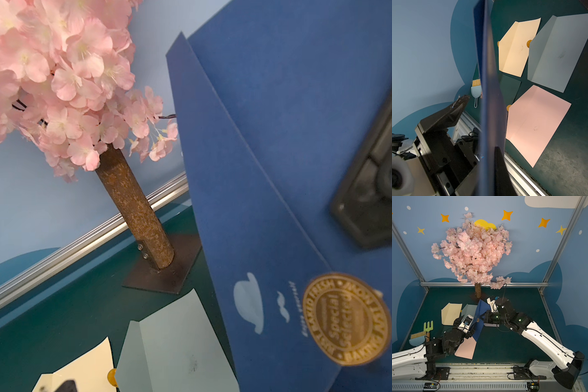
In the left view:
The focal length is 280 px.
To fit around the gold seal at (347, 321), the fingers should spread 20 mm.
